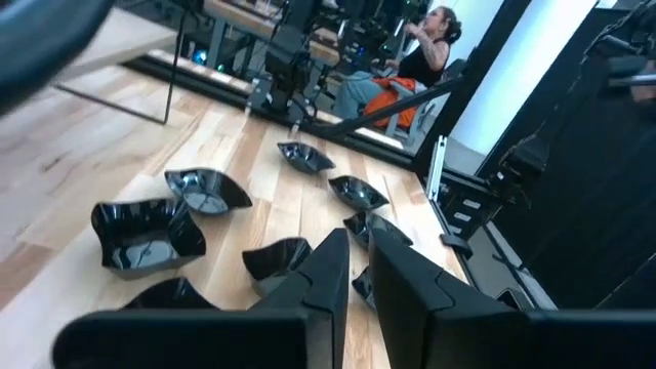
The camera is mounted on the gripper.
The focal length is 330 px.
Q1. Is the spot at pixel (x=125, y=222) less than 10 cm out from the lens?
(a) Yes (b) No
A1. b

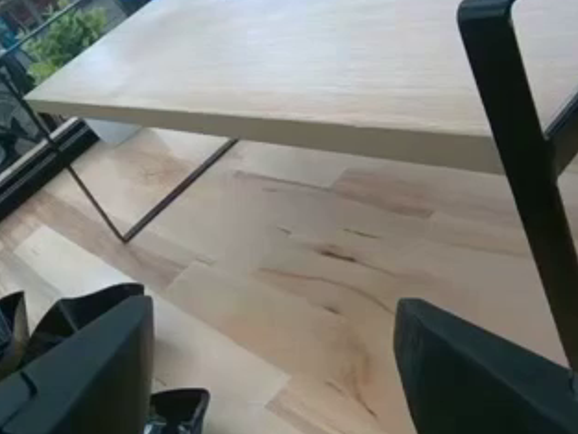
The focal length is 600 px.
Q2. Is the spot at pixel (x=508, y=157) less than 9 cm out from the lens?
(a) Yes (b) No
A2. b

